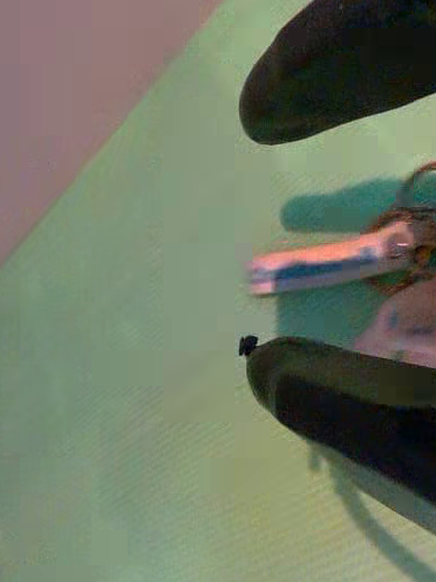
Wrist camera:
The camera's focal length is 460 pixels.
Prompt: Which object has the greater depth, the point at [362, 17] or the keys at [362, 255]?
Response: The keys at [362, 255].

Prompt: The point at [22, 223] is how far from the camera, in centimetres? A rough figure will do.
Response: 27 centimeters.

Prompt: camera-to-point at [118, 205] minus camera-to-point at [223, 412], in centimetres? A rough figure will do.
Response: 5 centimeters.

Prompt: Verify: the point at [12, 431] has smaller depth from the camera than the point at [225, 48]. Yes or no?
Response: No.

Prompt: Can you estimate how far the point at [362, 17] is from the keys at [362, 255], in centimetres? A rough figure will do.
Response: 9 centimeters.

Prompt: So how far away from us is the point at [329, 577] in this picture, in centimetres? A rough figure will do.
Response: 16 centimeters.

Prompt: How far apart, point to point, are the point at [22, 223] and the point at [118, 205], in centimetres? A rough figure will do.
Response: 7 centimeters.

